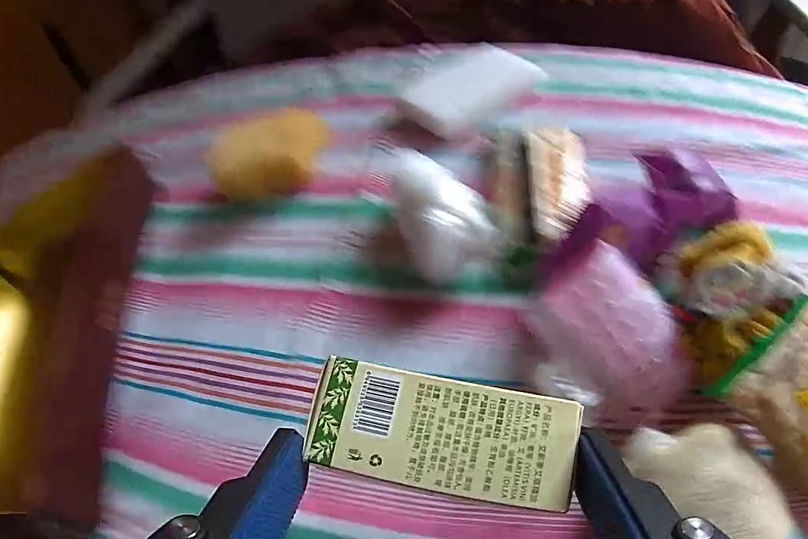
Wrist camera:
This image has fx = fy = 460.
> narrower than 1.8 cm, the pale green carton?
No
